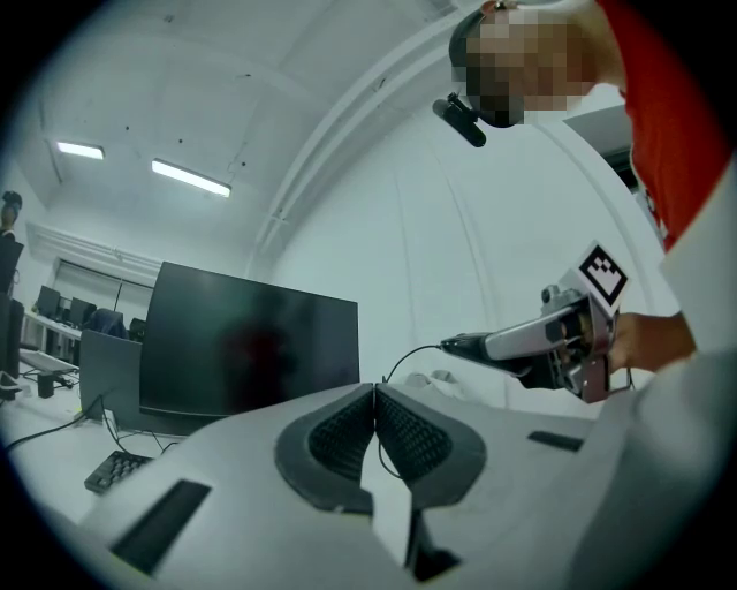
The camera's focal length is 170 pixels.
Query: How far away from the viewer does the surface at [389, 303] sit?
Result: Roughly 85.0 cm.
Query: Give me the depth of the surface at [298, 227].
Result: Roughly 252.6 cm.
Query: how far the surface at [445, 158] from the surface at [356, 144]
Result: Roughly 141.7 cm.
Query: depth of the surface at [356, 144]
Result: Roughly 161.6 cm.
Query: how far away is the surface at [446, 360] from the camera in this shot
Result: Roughly 57.8 cm.
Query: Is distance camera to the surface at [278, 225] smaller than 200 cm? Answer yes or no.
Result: No.
